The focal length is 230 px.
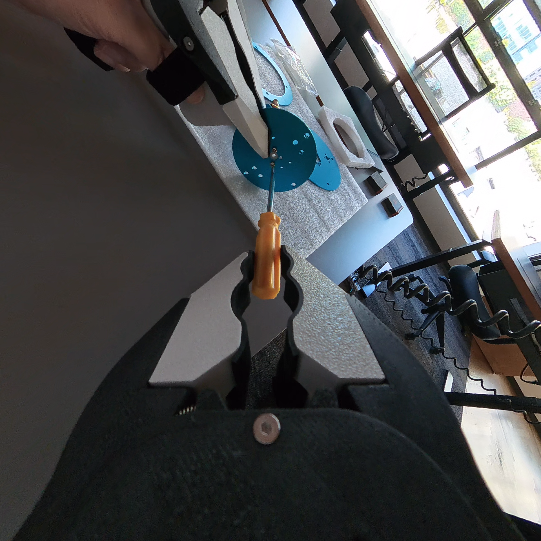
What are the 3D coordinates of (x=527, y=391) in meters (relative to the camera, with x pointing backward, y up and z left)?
(-2.712, -1.443, -3.069)

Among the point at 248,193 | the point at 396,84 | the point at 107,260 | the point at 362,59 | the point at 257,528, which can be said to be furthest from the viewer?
the point at 396,84

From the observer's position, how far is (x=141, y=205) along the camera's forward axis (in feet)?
0.548

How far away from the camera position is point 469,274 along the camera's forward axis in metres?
1.604

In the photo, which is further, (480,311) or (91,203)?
(480,311)

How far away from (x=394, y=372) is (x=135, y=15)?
0.217 metres

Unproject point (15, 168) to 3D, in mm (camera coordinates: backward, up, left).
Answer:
(-131, 59, 147)

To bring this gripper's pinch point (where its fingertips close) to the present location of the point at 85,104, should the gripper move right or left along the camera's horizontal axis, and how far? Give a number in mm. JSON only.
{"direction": "left", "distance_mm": 135}

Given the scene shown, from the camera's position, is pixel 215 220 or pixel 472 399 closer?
pixel 215 220

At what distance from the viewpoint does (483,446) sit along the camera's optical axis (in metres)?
1.898

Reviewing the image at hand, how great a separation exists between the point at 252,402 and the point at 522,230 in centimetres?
345.9

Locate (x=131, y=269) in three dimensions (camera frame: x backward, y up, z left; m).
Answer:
(-0.149, 0.001, 0.091)

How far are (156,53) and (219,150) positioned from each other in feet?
0.305

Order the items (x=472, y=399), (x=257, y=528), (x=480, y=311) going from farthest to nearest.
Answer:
(x=472, y=399) → (x=480, y=311) → (x=257, y=528)

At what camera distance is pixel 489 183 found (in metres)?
2.567

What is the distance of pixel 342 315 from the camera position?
3.34 inches

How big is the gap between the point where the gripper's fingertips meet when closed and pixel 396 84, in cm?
161.1

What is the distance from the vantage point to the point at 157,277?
15.7 centimetres

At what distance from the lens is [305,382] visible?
7.3cm

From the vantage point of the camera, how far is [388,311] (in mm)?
1718

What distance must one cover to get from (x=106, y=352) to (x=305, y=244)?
20.3 centimetres

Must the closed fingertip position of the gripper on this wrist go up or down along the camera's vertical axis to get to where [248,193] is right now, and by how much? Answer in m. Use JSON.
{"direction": "up", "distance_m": 0.066}

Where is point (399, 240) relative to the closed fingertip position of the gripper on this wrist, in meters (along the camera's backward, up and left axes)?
(-2.173, 0.291, -1.320)

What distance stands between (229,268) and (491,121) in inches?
142.16

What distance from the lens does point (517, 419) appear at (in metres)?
2.594

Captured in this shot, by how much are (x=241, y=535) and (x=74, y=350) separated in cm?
12.9

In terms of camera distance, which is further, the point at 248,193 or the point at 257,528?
the point at 248,193
